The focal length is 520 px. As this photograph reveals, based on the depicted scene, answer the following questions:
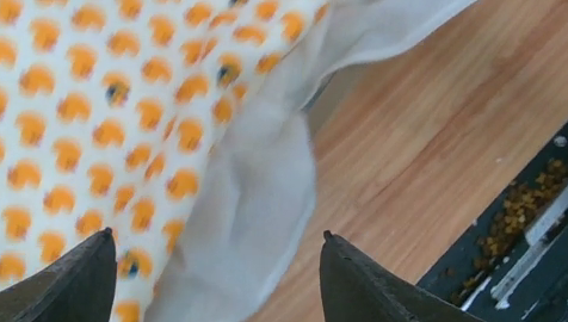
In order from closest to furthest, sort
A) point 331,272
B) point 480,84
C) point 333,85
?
point 331,272
point 333,85
point 480,84

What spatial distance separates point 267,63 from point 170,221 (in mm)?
96

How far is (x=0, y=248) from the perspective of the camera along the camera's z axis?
0.244 m

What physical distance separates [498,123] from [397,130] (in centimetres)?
8.7

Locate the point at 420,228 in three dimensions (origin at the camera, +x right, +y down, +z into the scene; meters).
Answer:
(0.107, 0.054, 0.422)

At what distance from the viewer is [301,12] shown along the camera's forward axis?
27.3cm

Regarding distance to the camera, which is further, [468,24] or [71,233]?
[468,24]

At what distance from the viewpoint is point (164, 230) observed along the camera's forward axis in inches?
9.14

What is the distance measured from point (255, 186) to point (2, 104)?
0.133 metres

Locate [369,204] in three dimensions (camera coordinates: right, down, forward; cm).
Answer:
(6.7, 3.5, 42.1)

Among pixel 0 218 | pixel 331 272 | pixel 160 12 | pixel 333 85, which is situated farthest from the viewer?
pixel 333 85

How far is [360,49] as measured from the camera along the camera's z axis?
0.997 feet

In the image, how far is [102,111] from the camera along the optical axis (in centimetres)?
25.6

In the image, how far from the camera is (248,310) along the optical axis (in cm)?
26.6

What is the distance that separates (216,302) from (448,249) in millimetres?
230

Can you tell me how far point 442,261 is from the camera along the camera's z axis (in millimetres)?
435

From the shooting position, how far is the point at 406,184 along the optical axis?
0.430 meters

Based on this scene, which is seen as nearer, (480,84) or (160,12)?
(160,12)

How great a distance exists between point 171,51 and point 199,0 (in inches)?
1.34

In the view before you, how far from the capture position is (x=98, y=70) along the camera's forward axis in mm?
254

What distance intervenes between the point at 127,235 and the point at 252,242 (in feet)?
0.219

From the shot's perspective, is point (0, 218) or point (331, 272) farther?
point (0, 218)

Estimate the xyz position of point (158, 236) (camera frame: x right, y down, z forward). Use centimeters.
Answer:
(-5.8, 3.5, 23.1)
